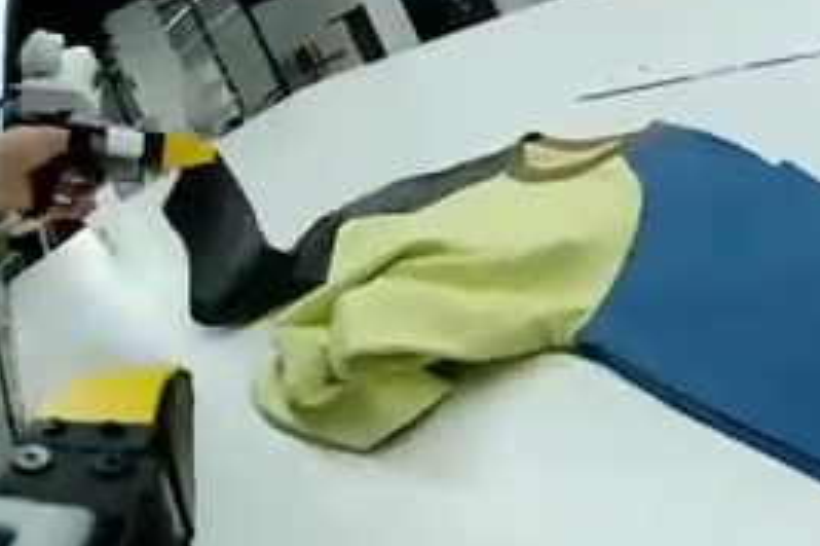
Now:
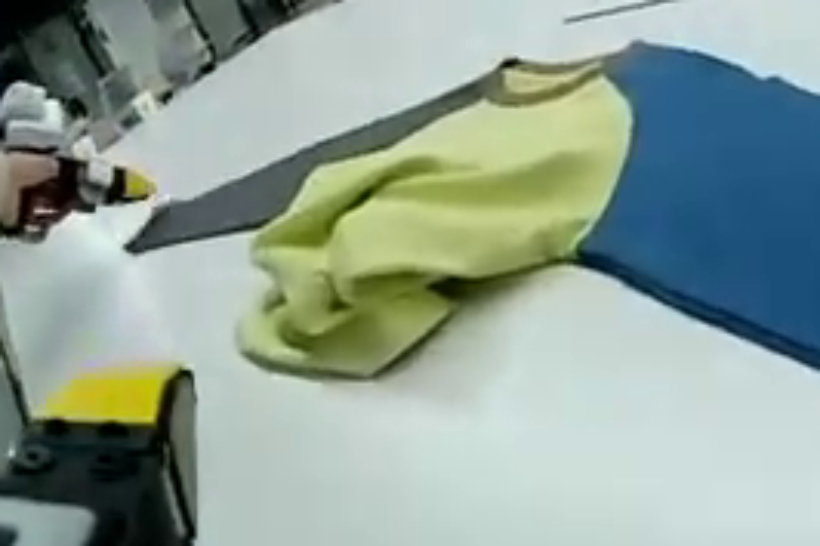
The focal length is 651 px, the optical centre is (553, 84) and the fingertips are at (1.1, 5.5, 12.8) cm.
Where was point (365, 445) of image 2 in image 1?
[360, 518]
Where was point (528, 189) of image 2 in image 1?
[531, 274]
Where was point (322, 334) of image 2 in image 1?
[318, 406]
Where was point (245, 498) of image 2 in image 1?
out of view
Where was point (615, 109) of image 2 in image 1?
[626, 193]
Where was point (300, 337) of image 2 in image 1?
[298, 406]
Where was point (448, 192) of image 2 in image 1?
[452, 274]
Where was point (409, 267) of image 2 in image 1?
[406, 348]
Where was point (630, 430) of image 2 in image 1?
[615, 522]
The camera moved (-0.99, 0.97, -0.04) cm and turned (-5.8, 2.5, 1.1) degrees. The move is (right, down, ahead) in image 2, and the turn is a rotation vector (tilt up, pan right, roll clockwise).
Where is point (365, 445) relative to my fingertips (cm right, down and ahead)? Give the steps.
In image 1: (360, 518)
Lens distortion: too large to triangulate
Depth by eye ≈ 21.8 cm
Right of the camera ≈ -7.3 cm
Down from the camera ≈ 14.1 cm
Offset = (right, down, depth) − fingertips = (-7.3, 14.1, 21.8) − (1.1, 5.5, 12.8) = (-8.4, 8.6, 9.0) cm
If I closed now, would that point be between the fingertips? no
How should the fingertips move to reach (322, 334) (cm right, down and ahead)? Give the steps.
In image 1: (318, 406)
Lens distortion: too large to triangulate
Depth by eye ≈ 27.1 cm
Right of the camera ≈ -10.7 cm
Down from the camera ≈ 11.6 cm
Offset = (right, down, depth) − fingertips = (-10.7, 11.6, 27.1) − (1.1, 5.5, 12.8) = (-11.8, 6.1, 14.3) cm
If I closed now, would that point be between the fingertips? no
